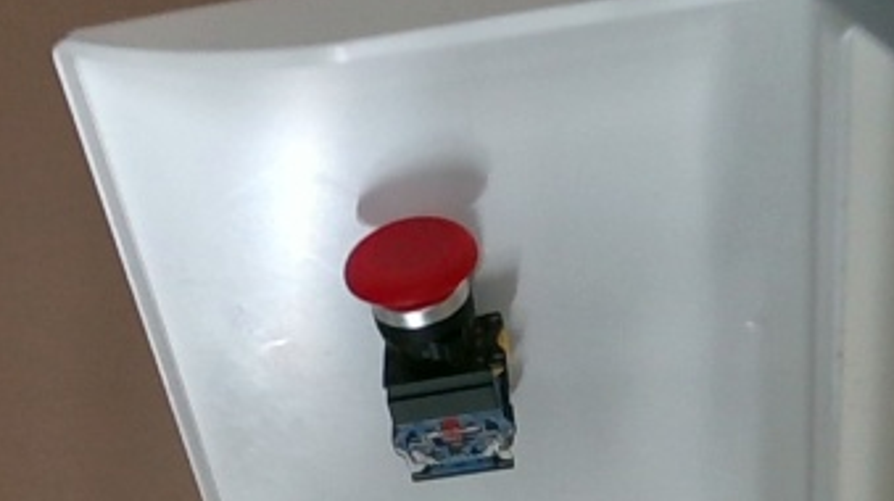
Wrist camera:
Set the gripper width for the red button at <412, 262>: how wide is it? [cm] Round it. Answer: 4 cm
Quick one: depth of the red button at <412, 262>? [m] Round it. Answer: 0.29 m
